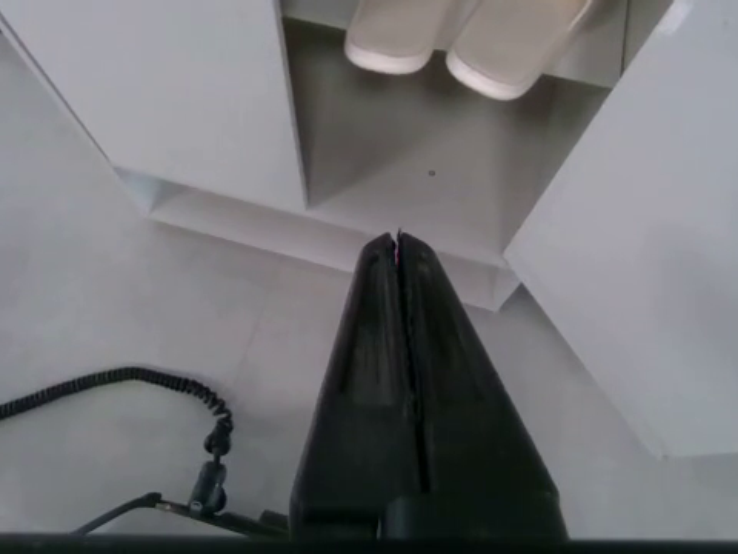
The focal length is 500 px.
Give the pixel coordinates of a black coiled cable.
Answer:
(51, 394)

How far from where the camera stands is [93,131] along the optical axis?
61.7 centimetres

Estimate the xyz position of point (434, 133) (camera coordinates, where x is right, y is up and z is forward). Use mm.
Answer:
(98, 219, 761)

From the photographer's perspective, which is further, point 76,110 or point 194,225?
point 194,225

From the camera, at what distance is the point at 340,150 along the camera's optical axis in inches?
29.24

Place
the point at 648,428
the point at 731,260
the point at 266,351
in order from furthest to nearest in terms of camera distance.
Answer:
1. the point at 266,351
2. the point at 648,428
3. the point at 731,260

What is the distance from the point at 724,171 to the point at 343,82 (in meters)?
0.57

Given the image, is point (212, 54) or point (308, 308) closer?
point (212, 54)

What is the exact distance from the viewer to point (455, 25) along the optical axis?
19.27 inches

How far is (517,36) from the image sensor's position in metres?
0.47

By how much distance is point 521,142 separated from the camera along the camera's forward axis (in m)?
0.75

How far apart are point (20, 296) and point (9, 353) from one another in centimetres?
9.8

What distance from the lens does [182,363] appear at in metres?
0.77

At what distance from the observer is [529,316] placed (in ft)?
2.69

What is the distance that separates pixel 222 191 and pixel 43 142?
0.51 metres

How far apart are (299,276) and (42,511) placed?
0.49 m

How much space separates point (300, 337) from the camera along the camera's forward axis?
2.579ft

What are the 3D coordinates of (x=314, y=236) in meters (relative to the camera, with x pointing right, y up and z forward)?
(-0.091, 0.068, 0.824)
